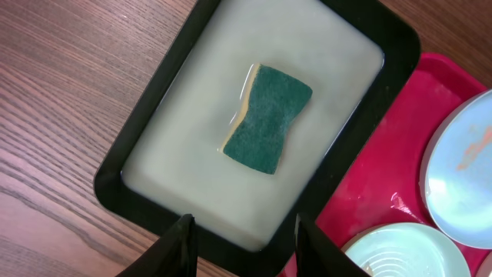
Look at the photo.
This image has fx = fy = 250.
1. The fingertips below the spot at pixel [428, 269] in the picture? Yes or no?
No.
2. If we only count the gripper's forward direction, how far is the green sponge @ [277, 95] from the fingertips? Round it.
Still 14 cm.
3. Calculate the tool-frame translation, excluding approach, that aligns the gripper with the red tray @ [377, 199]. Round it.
Shift 15 cm right and 11 cm down.
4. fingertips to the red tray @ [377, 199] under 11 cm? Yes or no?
no
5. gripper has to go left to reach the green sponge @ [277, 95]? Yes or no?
no
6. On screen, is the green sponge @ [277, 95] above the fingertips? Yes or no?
Yes.
